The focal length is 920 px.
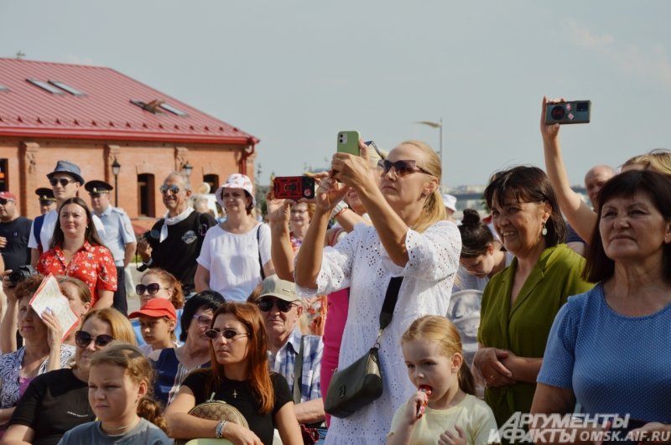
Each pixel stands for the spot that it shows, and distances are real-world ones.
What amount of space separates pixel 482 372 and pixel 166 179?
6610 millimetres

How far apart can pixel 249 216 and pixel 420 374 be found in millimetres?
4893

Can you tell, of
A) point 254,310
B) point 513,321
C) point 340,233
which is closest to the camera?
point 513,321

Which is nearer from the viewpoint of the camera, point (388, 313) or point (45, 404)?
point (388, 313)

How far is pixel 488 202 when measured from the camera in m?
3.83

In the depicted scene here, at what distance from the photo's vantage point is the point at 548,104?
4.18m

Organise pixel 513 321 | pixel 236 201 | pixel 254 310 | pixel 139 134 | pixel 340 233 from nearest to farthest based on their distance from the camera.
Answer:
pixel 513 321 → pixel 254 310 → pixel 340 233 → pixel 236 201 → pixel 139 134

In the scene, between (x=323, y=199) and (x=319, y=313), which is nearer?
(x=323, y=199)

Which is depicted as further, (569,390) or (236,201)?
(236,201)

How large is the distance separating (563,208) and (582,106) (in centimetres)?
47

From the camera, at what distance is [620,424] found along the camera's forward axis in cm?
287

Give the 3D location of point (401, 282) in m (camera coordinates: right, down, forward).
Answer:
(0.28, 0.25, 3.85)

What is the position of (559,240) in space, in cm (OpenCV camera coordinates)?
(93, 8, 382)

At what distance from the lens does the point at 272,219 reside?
4.22 m

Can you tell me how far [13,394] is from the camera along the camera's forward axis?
5746mm

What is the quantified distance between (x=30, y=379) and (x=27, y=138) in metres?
29.4

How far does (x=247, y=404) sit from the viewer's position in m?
4.76

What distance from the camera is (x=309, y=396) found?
5801 millimetres

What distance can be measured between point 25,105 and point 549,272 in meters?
33.2

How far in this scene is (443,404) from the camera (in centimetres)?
377

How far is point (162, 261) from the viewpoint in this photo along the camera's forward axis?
907 centimetres

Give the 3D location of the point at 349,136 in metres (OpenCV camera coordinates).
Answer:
(0.06, -0.36, 3.80)

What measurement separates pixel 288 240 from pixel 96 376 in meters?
1.18
